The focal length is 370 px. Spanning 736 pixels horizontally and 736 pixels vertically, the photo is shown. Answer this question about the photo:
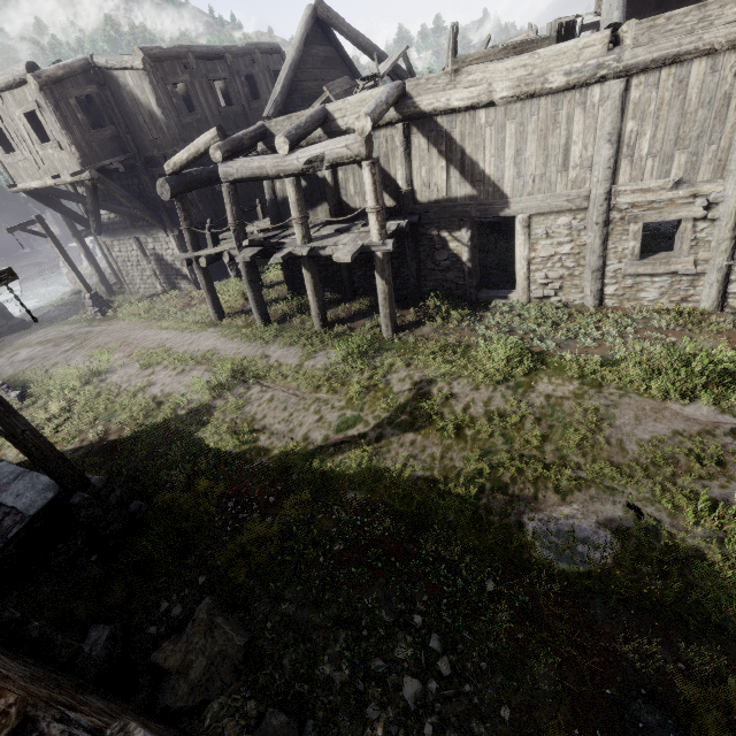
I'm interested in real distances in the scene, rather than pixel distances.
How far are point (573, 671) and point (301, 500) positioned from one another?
4.54 meters

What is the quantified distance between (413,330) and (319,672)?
8018mm

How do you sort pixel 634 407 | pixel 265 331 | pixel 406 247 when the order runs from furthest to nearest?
1. pixel 265 331
2. pixel 406 247
3. pixel 634 407

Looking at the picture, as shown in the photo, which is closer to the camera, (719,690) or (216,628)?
(719,690)

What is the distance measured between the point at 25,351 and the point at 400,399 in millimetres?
17276

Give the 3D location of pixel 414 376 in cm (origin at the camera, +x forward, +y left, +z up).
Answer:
(881, -112, -21)

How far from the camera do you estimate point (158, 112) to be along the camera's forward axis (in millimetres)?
13250

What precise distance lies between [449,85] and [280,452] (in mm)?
9367

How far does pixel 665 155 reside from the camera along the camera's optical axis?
793 centimetres

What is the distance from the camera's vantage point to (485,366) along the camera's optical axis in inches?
336

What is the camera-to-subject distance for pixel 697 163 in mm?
7809

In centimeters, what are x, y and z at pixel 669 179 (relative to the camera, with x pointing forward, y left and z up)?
(806, -661, 412)

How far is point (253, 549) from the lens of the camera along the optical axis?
6.08 meters

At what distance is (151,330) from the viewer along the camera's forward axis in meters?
14.1

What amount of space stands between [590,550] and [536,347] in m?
5.12

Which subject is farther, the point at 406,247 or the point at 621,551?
the point at 406,247

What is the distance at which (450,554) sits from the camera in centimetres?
554

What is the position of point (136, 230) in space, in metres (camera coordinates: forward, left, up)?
(16.84, 10.61, 6.29)

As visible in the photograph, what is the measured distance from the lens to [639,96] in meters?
7.62

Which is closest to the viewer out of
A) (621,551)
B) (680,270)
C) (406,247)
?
(621,551)

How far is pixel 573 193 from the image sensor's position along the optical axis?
8867 mm

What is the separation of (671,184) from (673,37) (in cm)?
265

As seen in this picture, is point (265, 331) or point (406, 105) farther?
point (265, 331)
